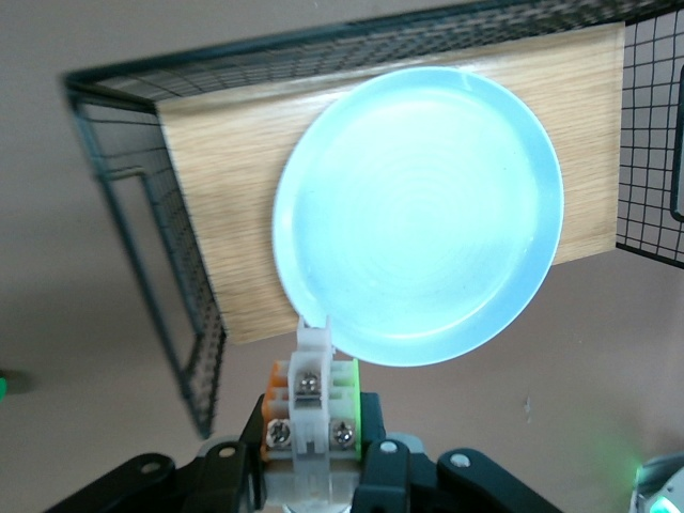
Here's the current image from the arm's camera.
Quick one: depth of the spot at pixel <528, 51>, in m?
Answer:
0.251 m.
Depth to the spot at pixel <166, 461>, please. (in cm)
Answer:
11.1 cm.
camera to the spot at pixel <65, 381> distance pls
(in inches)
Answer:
16.7 in.
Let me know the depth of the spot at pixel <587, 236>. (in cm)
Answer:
30.0 cm.
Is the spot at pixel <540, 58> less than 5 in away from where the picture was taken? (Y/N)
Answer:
N.
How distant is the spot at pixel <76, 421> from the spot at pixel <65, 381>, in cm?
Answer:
5.1 cm.
